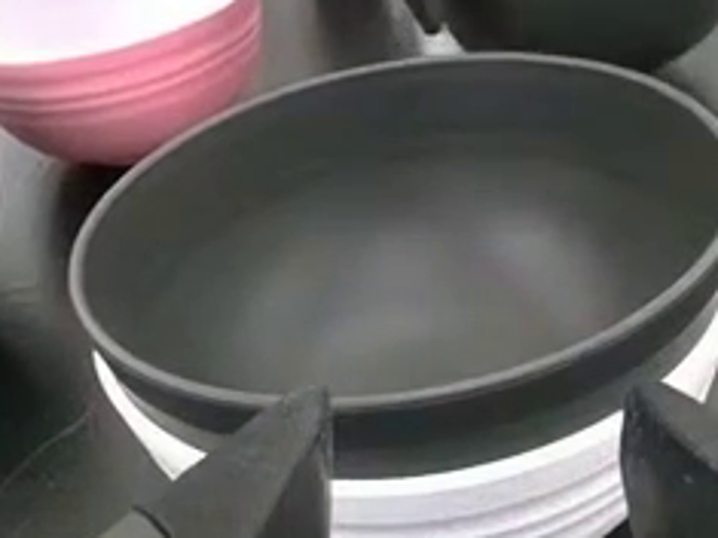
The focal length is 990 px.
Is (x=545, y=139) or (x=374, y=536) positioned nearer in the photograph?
(x=374, y=536)

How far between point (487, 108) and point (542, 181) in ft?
0.087

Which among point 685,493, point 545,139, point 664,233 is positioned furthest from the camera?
point 545,139

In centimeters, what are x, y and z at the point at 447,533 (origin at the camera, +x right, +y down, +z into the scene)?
(1.7, 5.2, 19.3)

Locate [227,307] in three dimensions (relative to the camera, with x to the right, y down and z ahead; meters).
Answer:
(-0.037, 0.011, 0.280)

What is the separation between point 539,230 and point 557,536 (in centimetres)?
10.3

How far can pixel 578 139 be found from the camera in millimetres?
270

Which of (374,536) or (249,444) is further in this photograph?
(374,536)

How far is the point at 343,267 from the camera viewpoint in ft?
0.981

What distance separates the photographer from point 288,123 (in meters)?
0.291

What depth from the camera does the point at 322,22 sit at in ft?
1.995

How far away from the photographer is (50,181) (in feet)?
1.599

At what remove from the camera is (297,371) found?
280mm

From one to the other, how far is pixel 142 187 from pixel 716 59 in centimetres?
32.2

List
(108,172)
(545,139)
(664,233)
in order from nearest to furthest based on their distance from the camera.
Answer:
(664,233), (545,139), (108,172)

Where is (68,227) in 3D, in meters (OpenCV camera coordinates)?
(-0.130, -0.019, 0.444)

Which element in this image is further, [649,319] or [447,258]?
[447,258]

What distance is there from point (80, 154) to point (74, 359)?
0.443 feet

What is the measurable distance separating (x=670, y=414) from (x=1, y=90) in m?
0.391

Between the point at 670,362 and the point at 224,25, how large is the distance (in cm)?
30.1

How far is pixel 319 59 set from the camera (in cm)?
55.6

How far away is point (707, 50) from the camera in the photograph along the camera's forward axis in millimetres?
482

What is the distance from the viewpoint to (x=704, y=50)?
48.2cm
